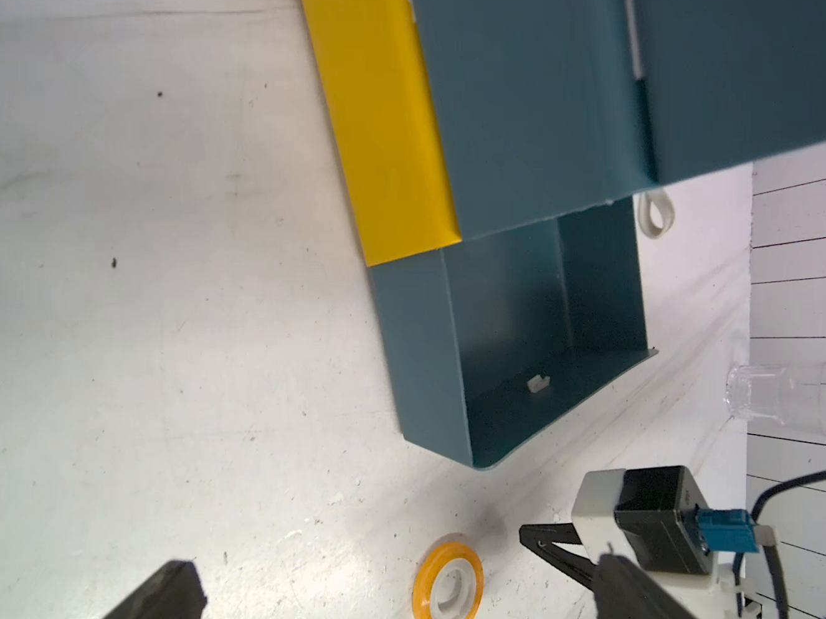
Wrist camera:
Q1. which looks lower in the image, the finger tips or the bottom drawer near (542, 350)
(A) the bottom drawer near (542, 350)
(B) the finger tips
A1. B

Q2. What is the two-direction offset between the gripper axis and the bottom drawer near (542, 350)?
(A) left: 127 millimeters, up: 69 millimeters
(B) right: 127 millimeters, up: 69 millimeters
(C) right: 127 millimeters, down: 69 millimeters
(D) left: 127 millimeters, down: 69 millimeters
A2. C

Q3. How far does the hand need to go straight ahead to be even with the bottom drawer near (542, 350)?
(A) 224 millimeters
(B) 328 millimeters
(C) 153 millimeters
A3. A

